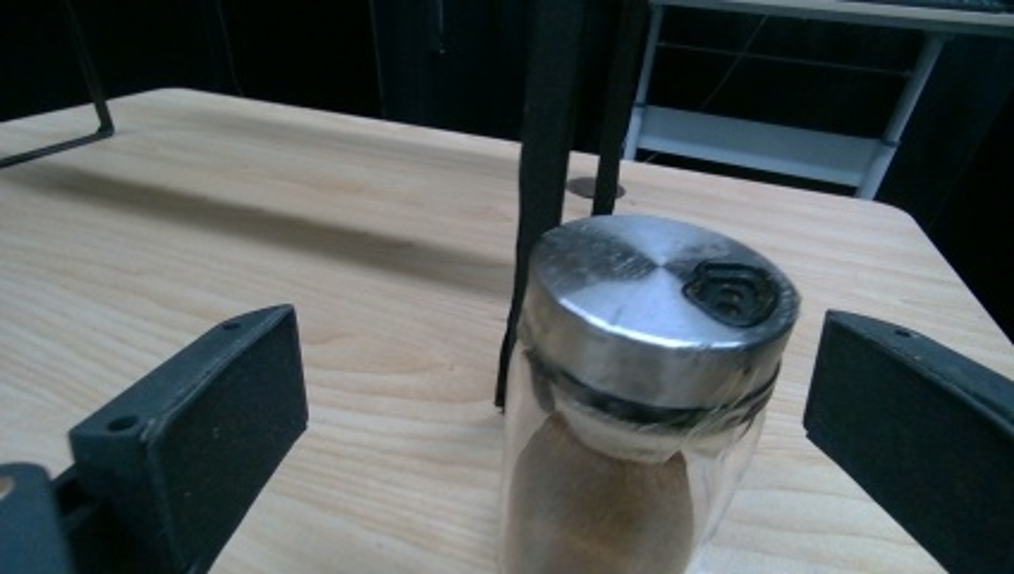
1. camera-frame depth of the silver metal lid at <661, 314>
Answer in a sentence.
The silver metal lid at <661, 314> is at a depth of 9.4 cm.
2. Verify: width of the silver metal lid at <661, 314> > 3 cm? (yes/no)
yes
